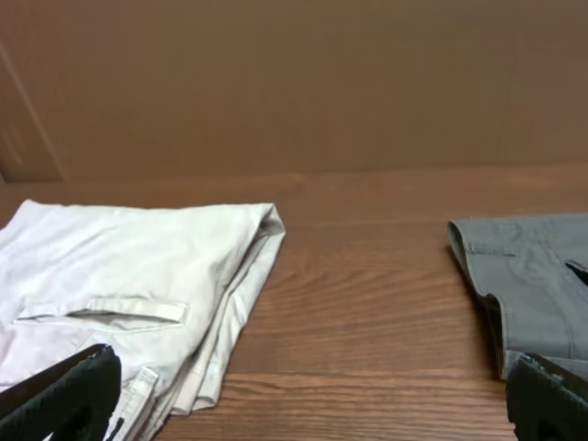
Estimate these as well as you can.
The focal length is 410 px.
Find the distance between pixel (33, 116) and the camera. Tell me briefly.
The depth is 62.1 centimeters.
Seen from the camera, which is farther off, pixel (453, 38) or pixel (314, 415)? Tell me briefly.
It's pixel (453, 38).
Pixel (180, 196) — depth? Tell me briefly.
Looks like 58.9 centimeters.
